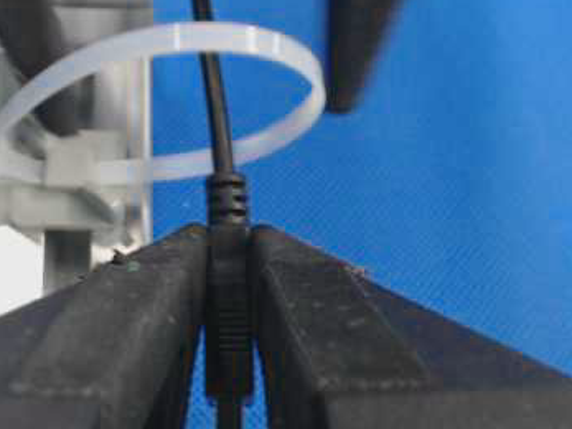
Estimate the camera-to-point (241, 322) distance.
15.5 cm
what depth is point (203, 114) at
23.9 cm
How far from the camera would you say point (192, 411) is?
20.3 cm
